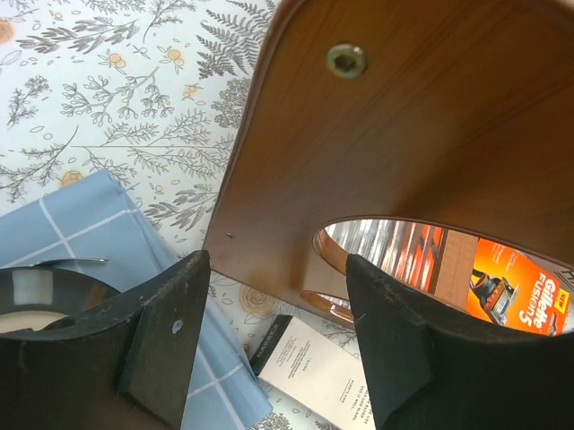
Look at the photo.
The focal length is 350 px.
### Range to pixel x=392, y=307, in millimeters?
90 mm

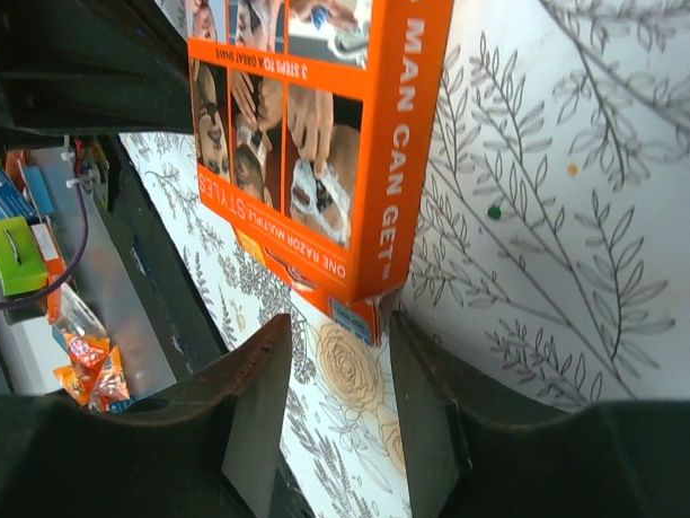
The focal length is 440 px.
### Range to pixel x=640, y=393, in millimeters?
97 mm

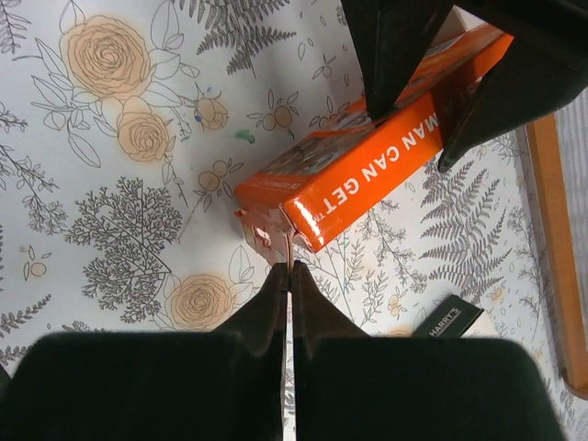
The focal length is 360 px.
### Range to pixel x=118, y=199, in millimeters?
198 mm

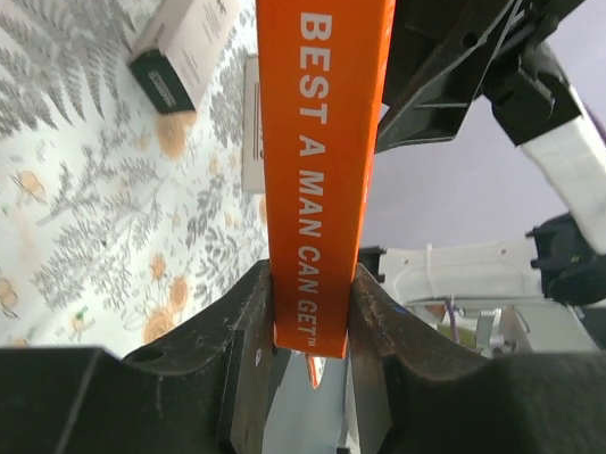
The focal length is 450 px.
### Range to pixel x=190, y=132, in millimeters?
423 mm

